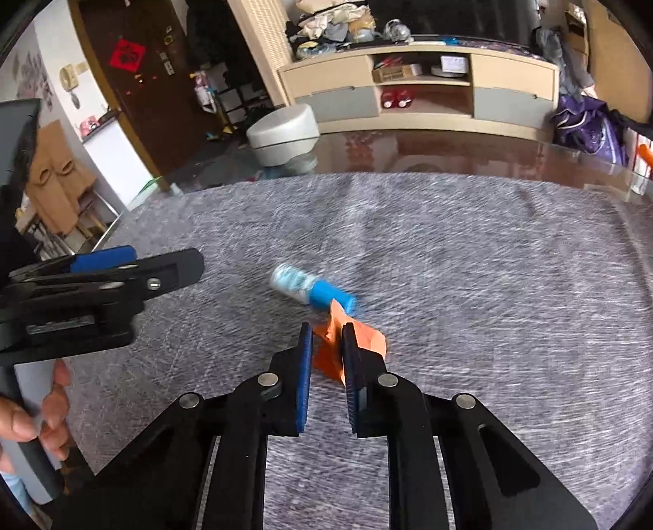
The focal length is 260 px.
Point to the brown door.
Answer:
[130, 75]

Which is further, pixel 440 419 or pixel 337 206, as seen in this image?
pixel 337 206

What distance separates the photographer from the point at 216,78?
147.1 centimetres

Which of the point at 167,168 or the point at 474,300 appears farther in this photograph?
the point at 167,168

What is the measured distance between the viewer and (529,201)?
17.9 cm

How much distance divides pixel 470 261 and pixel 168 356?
24.9cm

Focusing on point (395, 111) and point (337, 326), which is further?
point (395, 111)

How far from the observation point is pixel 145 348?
0.187 m

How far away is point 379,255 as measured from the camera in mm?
186

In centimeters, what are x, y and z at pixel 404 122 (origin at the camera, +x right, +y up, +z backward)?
(41.1, 75.5, -115.6)

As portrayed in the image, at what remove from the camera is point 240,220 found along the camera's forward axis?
266 millimetres

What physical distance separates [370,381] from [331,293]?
82mm

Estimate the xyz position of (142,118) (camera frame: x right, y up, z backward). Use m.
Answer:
(-1.427, 1.148, -1.357)

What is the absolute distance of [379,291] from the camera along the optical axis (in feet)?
0.548

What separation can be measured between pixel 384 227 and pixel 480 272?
0.085 m

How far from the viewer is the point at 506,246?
0.525 ft

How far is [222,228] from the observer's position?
0.266 metres

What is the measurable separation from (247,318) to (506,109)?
1411 mm
